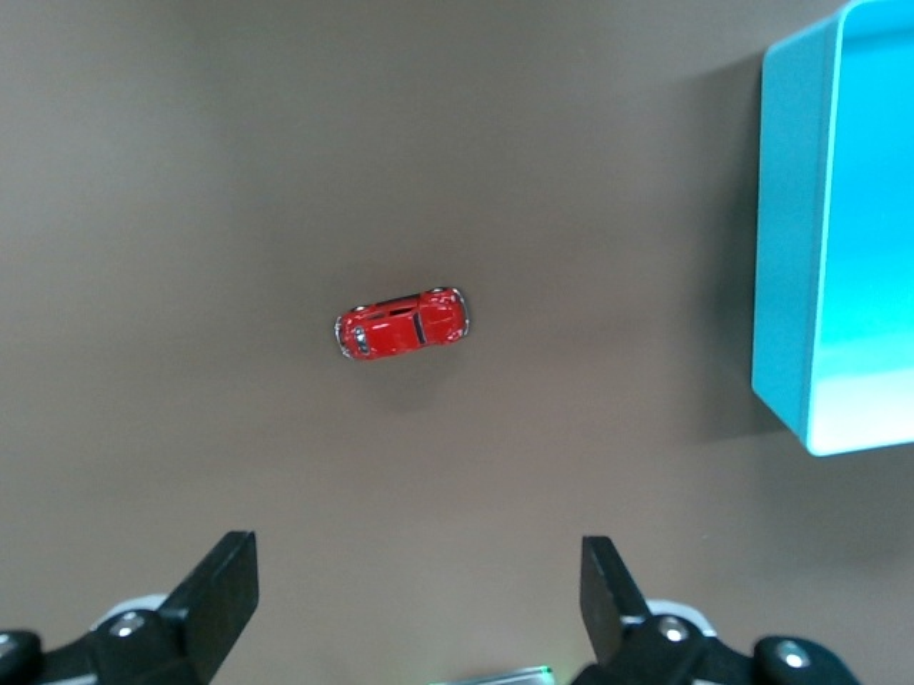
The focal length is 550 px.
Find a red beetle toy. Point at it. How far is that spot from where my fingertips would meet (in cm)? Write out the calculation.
Where the fingertips would meet: at (424, 545), depth: about 16.4 cm
Red beetle toy: at (402, 324), depth: about 44.8 cm
Forward = object depth - fingertip depth = 44.8 - 16.4 = 28.4 cm
Right of the fingertips: about -3.7 cm
Down from the fingertips: about -7.6 cm
Total distance = sqrt(forward^2 + right^2 + down^2) = sqrt(28.4^2 + (-3.7)^2 + (-7.6)^2) = 29.6 cm
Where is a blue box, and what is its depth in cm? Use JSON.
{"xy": [794, 241], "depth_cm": 41.0}
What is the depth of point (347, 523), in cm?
55.0
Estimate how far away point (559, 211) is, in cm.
45.7
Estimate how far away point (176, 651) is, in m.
0.10
